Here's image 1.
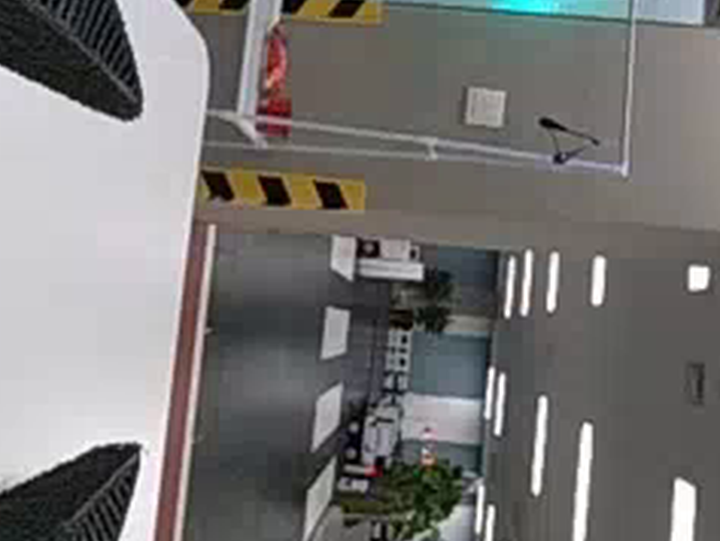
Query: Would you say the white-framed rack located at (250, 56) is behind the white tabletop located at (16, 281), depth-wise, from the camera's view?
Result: yep
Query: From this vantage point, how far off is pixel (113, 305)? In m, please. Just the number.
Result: 0.51
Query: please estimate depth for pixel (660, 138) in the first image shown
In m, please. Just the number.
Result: 2.07
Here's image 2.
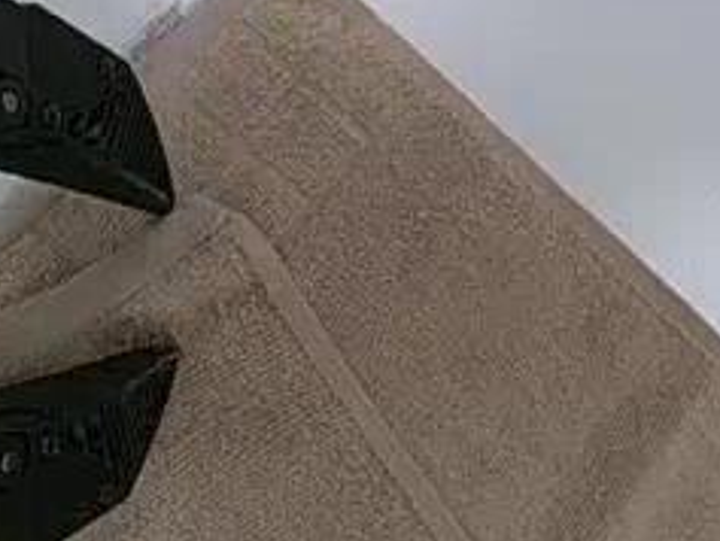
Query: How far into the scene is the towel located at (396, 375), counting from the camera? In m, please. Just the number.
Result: 0.22
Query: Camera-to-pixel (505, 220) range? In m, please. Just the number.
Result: 0.23
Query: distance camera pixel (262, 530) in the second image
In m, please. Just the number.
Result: 0.21
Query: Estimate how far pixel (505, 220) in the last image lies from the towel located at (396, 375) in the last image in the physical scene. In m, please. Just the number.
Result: 0.07
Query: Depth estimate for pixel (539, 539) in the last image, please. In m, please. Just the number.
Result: 0.22
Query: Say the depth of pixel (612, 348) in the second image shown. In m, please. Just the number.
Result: 0.23
